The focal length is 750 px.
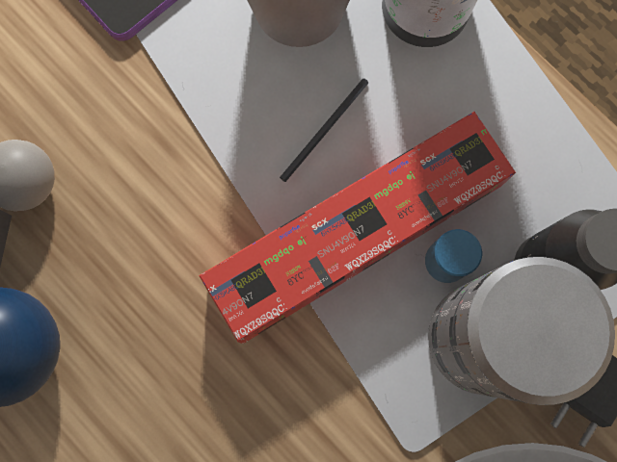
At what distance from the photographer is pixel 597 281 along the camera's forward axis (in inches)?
14.89

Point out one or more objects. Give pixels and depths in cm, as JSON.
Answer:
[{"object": "can", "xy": [524, 333], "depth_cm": 33.3}, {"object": "box", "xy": [357, 227], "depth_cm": 42.8}, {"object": "ball", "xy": [16, 175], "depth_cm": 43.2}]

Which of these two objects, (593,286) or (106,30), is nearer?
(593,286)

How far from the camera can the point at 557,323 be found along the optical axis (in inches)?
13.15

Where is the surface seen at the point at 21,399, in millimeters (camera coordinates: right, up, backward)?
(-158, -93, -416)

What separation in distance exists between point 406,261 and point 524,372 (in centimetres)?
14.3

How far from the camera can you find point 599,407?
432 millimetres

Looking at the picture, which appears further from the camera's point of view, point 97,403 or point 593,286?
point 97,403

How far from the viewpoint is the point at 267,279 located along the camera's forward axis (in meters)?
0.42

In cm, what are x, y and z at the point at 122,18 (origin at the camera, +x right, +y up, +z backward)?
(-11.8, 13.5, -48.1)

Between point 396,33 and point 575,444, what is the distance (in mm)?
275

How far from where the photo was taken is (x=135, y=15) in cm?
48.1

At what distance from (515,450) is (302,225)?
0.541ft

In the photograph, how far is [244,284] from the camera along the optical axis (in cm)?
42.2

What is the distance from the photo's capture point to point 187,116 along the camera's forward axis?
1.578ft

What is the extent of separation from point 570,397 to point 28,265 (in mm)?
321

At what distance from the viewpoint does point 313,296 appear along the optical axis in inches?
16.85
